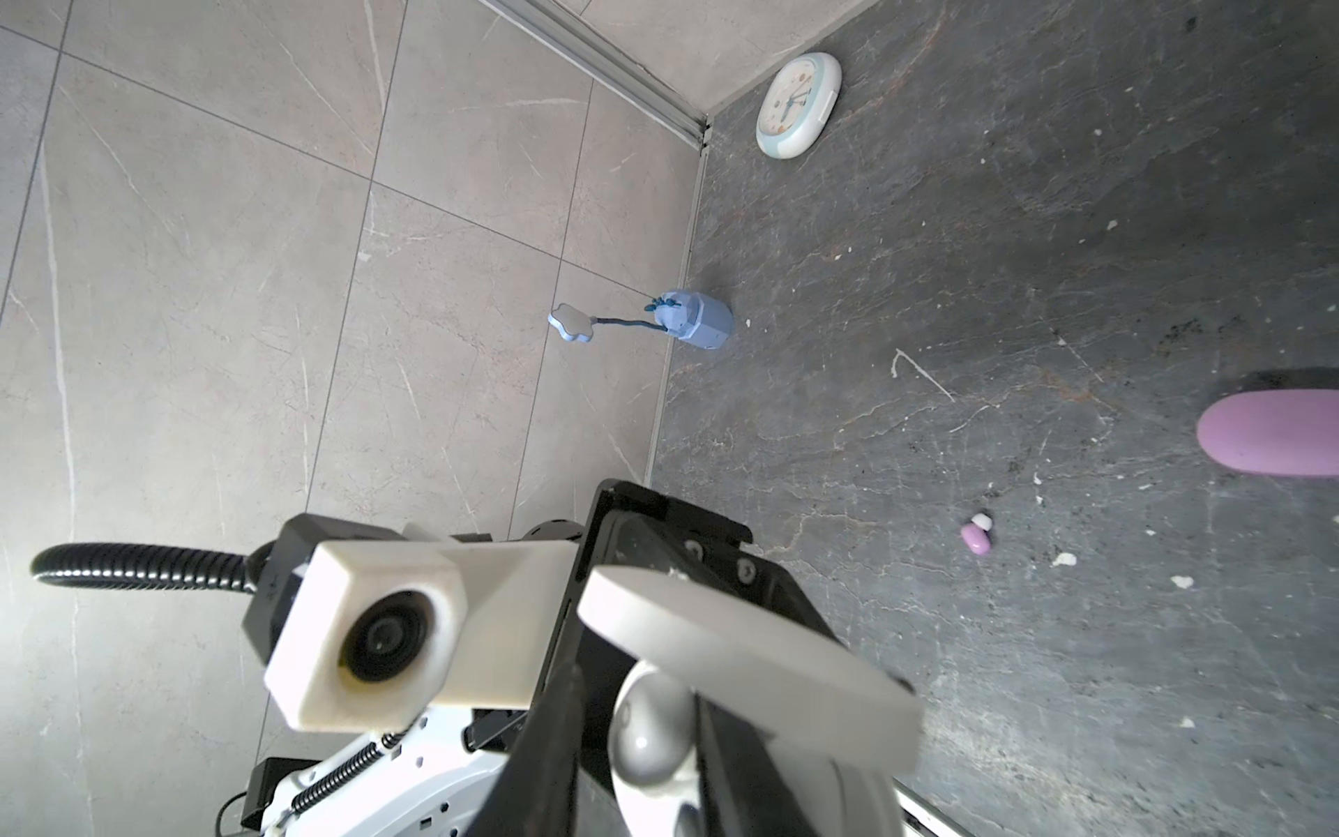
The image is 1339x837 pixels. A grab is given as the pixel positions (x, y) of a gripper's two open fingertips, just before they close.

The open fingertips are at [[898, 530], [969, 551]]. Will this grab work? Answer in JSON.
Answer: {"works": false, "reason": "misses"}

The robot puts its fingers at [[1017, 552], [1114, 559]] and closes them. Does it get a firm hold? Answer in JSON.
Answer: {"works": false, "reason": "misses"}

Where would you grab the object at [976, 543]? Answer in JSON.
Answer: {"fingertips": [[953, 530], [1009, 536]]}

